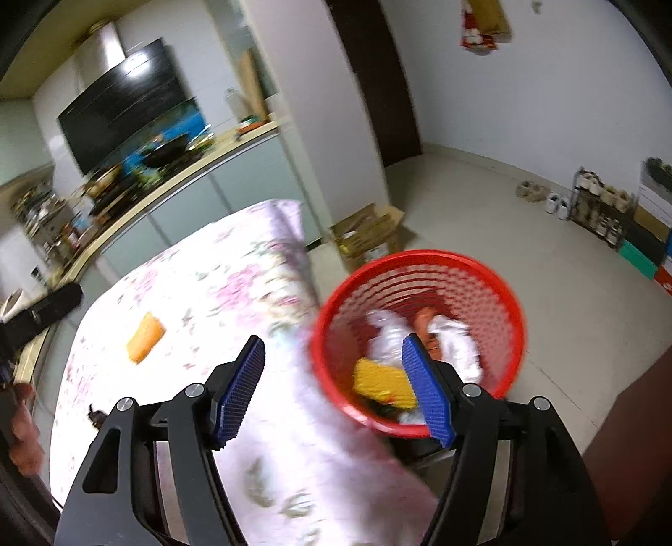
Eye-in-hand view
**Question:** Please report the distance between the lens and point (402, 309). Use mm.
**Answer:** 328

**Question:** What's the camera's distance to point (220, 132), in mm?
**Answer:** 1385

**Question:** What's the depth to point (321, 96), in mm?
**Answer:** 839

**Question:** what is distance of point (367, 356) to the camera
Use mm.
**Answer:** 317

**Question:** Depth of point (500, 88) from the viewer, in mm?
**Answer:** 1102

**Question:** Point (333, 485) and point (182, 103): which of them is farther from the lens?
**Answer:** point (182, 103)

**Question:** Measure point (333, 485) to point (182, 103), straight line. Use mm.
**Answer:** 1867

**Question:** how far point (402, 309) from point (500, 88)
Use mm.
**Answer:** 1820

